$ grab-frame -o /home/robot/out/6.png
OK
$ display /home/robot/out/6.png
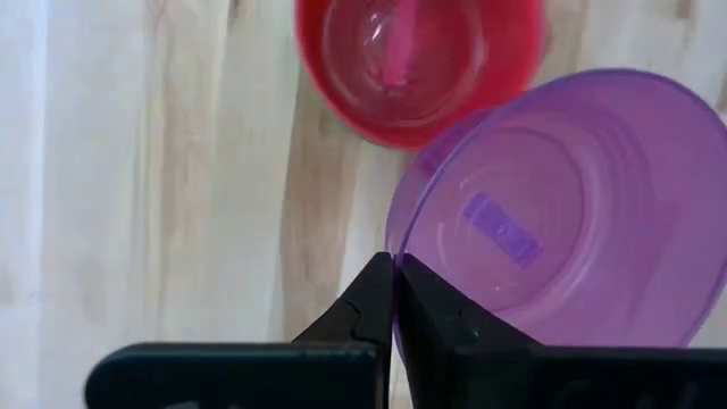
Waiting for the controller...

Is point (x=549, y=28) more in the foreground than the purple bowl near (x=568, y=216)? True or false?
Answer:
False.
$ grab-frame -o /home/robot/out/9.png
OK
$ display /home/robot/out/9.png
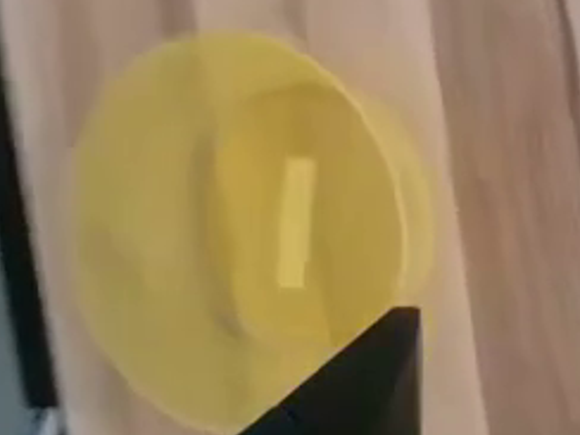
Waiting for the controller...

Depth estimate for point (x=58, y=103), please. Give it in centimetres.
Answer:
Roughly 32.6 cm.
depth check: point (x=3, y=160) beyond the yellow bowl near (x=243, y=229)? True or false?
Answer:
True.
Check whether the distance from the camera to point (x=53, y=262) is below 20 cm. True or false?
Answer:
False.
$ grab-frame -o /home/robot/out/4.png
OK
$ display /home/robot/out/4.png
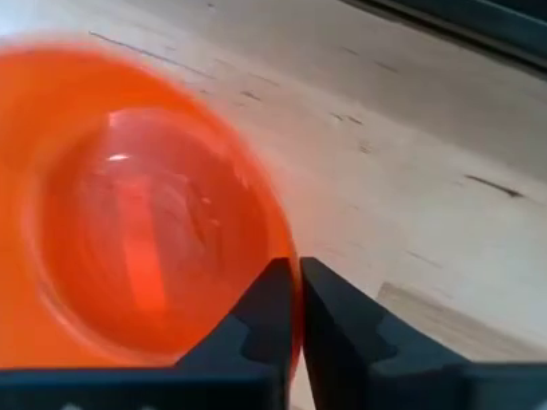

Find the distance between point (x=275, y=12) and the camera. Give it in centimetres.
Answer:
Roughly 13.2 cm.
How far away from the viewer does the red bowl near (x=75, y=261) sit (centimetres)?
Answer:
Roughly 13.6 cm.
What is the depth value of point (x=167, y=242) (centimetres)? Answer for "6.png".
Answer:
Roughly 23.0 cm.
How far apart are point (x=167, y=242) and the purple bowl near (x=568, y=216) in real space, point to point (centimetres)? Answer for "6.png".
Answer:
Roughly 22.4 cm.
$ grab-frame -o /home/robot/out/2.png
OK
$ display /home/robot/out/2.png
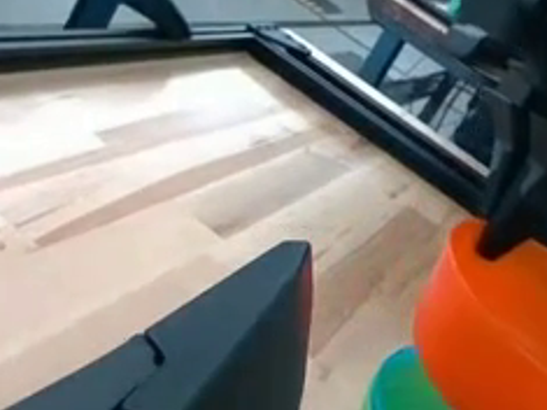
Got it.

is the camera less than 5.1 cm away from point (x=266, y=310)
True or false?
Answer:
False.
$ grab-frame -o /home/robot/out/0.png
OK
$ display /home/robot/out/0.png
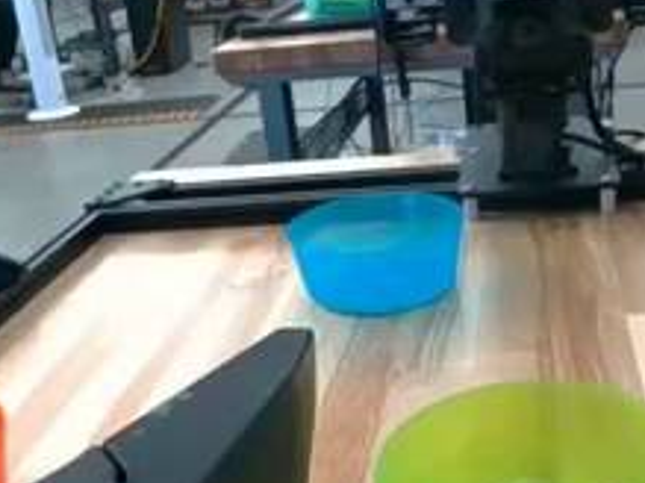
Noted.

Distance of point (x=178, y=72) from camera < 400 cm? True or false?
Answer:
False.
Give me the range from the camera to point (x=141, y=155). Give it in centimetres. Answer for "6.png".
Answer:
Roughly 21.9 cm.
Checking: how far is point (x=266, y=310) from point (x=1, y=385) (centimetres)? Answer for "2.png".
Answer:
Roughly 26.6 cm.
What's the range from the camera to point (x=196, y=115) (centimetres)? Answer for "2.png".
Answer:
Roughly 63.8 cm.
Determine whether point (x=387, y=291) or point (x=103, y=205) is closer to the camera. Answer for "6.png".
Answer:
Point (x=387, y=291).
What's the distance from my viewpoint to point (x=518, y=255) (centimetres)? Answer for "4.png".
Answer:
Roughly 12.8 cm.
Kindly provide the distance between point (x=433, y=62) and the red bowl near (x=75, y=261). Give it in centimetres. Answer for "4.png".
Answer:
Roughly 12.5 cm.
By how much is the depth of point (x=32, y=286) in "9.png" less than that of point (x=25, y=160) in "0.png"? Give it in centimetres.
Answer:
437.3 cm.
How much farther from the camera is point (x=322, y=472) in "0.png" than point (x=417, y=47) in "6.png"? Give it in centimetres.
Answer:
23.6 cm.
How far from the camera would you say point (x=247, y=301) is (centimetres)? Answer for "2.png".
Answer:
Roughly 8.8 cm.
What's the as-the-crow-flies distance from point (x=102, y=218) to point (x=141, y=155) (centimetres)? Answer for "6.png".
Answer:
Roughly 4.5 cm.
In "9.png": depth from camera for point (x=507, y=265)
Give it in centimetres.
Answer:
Roughly 23.2 cm.
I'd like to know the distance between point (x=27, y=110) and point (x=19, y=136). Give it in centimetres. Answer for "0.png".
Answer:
Roughly 42.8 cm.
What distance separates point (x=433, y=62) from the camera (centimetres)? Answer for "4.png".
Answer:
Roughly 12.5 cm.
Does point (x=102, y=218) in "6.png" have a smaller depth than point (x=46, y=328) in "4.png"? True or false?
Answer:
False.
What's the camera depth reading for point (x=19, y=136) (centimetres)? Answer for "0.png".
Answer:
Roughly 517.4 cm.
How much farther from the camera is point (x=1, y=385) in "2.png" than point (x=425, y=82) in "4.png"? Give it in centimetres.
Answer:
19.7 cm.
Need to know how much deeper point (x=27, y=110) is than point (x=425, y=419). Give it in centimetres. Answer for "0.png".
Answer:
Roughly 515.1 cm.
